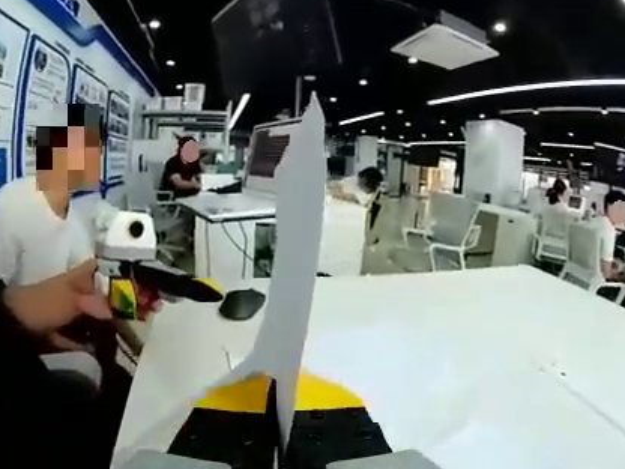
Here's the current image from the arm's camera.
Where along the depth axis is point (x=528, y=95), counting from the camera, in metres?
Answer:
3.999 m
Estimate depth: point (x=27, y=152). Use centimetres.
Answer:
133.7 cm
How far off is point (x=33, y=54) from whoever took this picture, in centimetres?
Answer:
115.7 cm
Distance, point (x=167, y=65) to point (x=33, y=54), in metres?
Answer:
3.653 m
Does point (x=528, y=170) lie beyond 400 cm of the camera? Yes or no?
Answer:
yes
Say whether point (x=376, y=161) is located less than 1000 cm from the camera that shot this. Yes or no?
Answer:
yes
